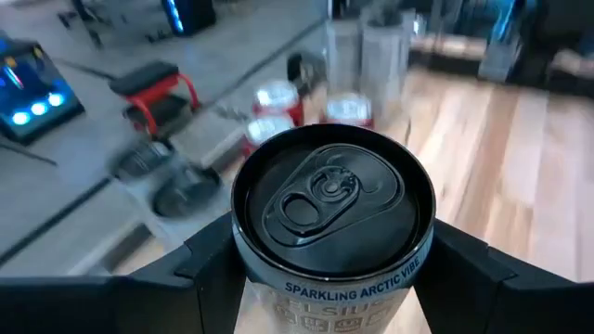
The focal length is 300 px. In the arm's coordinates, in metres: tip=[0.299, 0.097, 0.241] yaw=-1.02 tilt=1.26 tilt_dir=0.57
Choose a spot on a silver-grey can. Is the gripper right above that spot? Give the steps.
Silver-grey can: at (331, 218)
Going straight down, the gripper lands at: (327, 222)
Offset right in the picture ~ 0.000 m
Offset up in the picture ~ -0.019 m
Picture right, in the arm's axes = (cos(yaw), sin(yaw)) = (cos(-1.02), sin(-1.02)) = (0.523, -0.852)
Picture up, in the arm's axes = (-sin(yaw), cos(yaw)) = (0.852, 0.523)
Move = offset right * picture right + offset up * picture up = 0.000 * (0.523, -0.852) + (-0.019) * (0.852, 0.523) = (-0.016, -0.010) m
Goal = tip + move = (0.299, 0.097) + (-0.016, -0.010) = (0.283, 0.087) m
Distance to move = sqrt((-0.016)**2 + (-0.010)**2) = 0.019 m
Lined up (within 0.02 m)? 0.019 < 0.02, so yes
